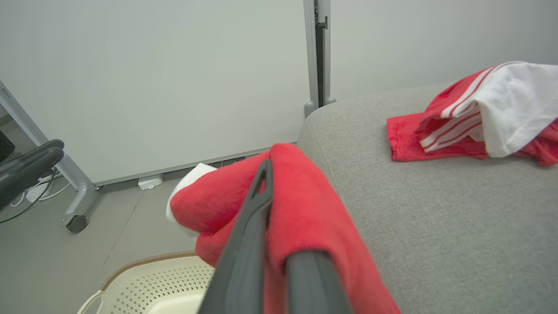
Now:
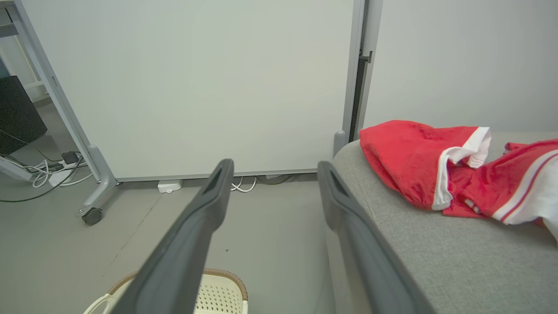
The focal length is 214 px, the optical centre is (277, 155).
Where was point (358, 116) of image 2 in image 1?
[323, 84]
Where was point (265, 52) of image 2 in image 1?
[219, 31]
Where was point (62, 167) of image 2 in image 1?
[38, 182]
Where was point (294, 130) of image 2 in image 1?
[263, 107]
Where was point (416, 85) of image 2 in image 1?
[375, 45]
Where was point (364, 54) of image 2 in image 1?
[320, 20]
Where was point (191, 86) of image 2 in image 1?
[149, 77]
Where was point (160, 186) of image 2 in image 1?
[141, 183]
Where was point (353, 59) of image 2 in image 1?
[310, 26]
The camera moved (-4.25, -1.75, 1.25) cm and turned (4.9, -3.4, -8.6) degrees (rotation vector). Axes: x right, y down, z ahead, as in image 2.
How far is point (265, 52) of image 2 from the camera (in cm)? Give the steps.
In image 1: (219, 31)
Lens distortion: small
Without the rotation = (219, 31) rotated by (-4.9, 3.4, 8.6) degrees = (251, 50)
Shift in x = 251 - 265 = -14 px
Pixels from centre = 251 - 277 = -26 px
Depth = (focal length × move right - pixels from centre × move ahead) / shift = (214 × (-4.25) - (-26) × 1.25) / (-14) = (-909.5 - (-32.5)) / (-14) = -877 / (-14) = 62.6 cm
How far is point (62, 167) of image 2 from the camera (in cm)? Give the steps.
In image 1: (38, 182)
Lens distortion: too large to triangulate
Depth ≈ 108.9 cm
